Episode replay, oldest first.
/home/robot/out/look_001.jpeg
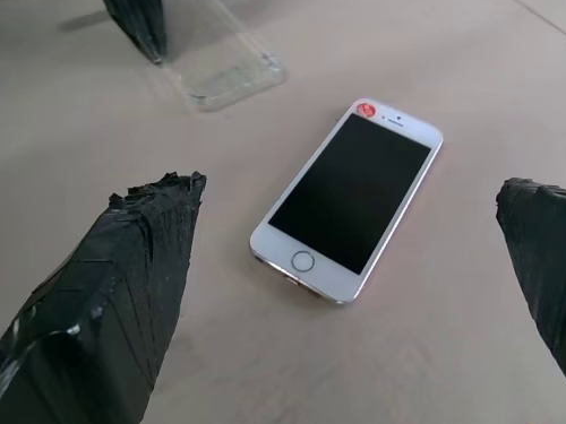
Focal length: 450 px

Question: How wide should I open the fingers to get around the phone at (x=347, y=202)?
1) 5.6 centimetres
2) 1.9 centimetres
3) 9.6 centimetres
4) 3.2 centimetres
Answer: 1

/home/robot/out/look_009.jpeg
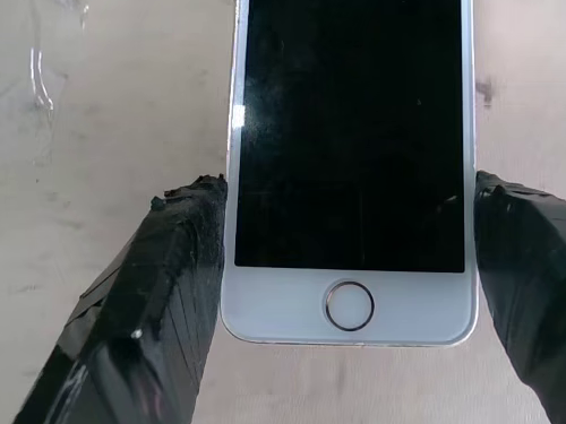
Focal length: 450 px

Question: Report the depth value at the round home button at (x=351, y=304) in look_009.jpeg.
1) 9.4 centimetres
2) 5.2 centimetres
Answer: 1

